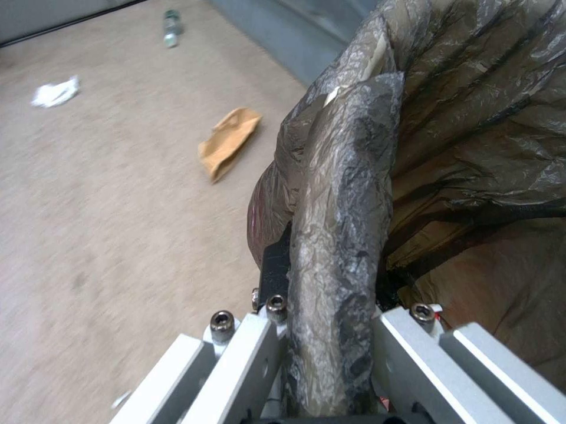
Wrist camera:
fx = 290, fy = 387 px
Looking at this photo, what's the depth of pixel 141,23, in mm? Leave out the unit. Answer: 1213
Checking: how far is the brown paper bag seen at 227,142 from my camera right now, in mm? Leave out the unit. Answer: 723
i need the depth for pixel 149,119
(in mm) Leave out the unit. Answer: 859
